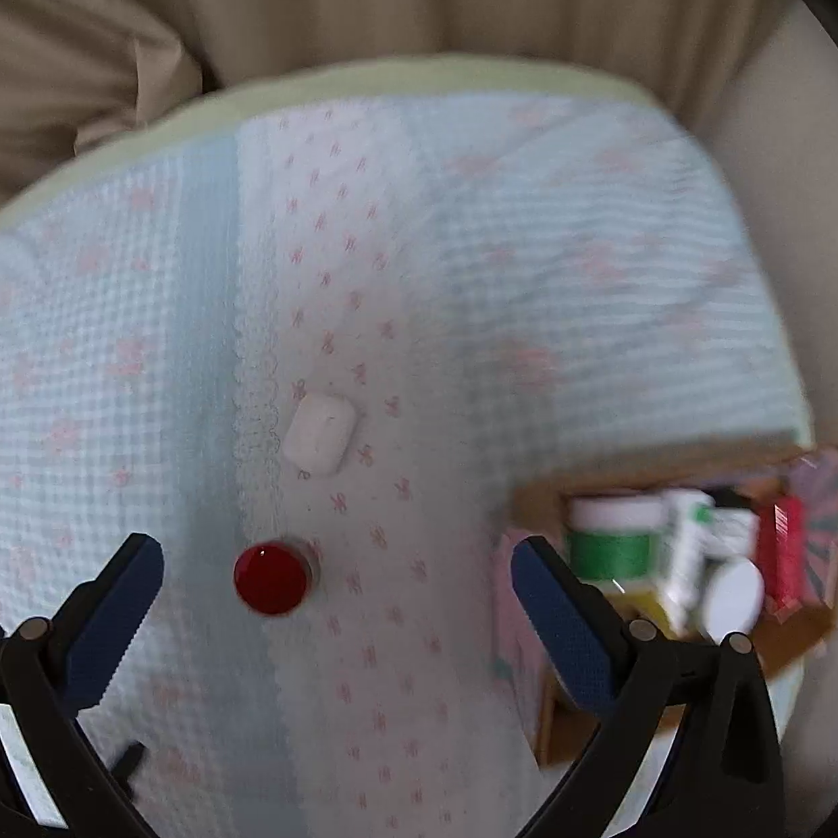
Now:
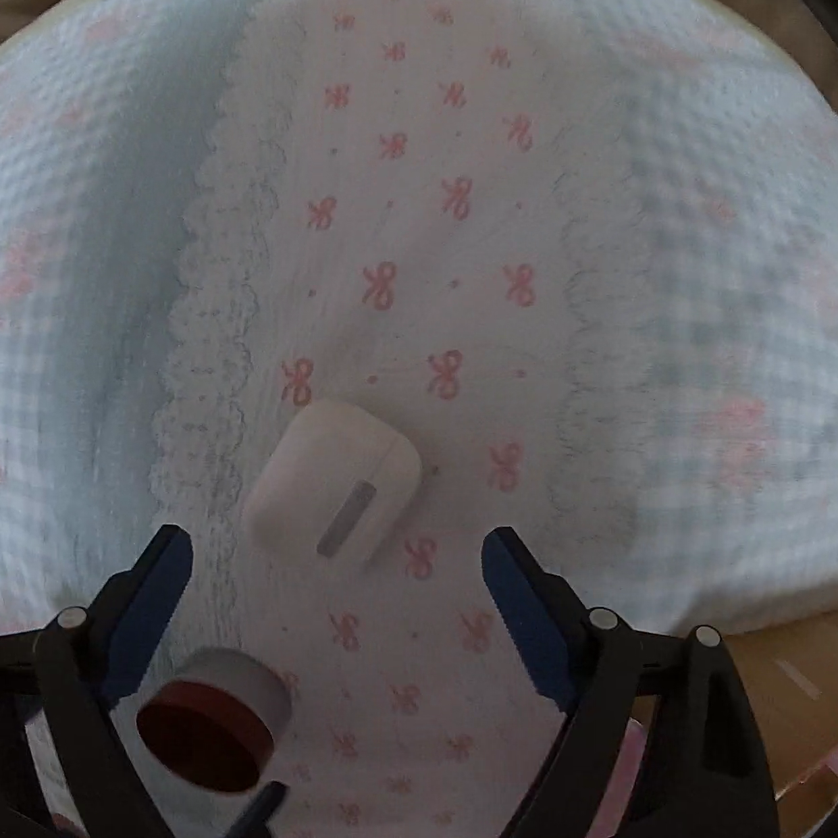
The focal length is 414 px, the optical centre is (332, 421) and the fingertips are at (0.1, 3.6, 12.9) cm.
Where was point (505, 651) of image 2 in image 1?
[421, 497]
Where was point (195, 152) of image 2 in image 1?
[231, 290]
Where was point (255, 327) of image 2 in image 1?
[277, 371]
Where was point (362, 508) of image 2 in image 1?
[334, 436]
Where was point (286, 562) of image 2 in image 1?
[305, 473]
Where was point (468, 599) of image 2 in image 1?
[394, 472]
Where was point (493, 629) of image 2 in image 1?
[410, 486]
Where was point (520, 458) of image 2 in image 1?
[399, 402]
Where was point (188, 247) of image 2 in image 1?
[238, 339]
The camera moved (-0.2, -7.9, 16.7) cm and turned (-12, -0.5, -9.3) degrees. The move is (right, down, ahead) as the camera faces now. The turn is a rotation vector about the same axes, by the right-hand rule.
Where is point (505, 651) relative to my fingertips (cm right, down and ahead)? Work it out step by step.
Match in image 1: (421, 497)
Lens distortion: too large to triangulate
Depth ≈ 12.3 cm
Right of the camera ≈ 6.2 cm
Down from the camera ≈ 8.3 cm
Offset = (right, down, depth) - fingertips = (6.2, 8.3, 12.3) - (0.1, 3.6, 12.9) = (6.1, 4.7, -0.6) cm
Between the fingers? no
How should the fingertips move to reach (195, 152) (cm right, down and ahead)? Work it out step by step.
Match in image 1: (231, 290)
Lens distortion: too large to triangulate
Depth ≈ 14.1 cm
Right of the camera ≈ -5.8 cm
Down from the camera ≈ -11.4 cm
Offset = (right, down, depth) - fingertips = (-5.8, -11.4, 14.1) - (0.1, 3.6, 12.9) = (-5.9, -15.0, 1.2) cm
Between the fingers? no
